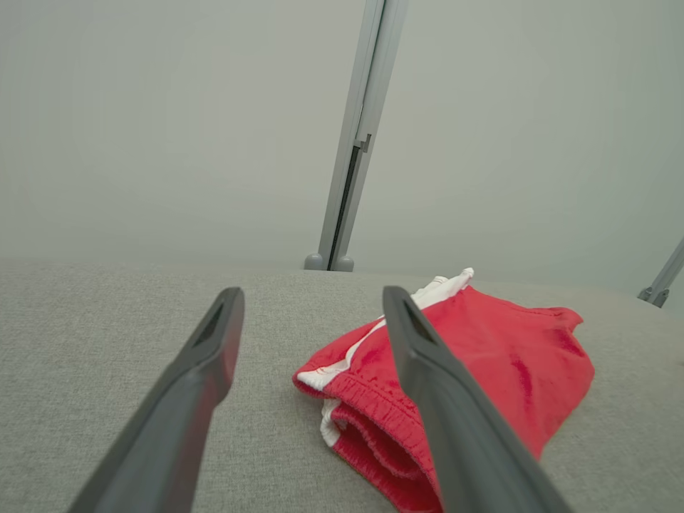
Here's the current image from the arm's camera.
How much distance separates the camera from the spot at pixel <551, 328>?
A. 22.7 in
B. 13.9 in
B. 13.9 in
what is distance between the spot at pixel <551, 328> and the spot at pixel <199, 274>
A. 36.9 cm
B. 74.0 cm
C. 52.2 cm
A. 36.9 cm
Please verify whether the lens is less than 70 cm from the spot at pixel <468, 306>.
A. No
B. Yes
B. Yes
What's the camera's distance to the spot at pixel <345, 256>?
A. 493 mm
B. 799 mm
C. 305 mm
B. 799 mm
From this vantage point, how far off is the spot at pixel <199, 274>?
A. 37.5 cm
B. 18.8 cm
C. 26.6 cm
A. 37.5 cm
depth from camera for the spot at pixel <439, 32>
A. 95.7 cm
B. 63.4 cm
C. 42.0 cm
B. 63.4 cm
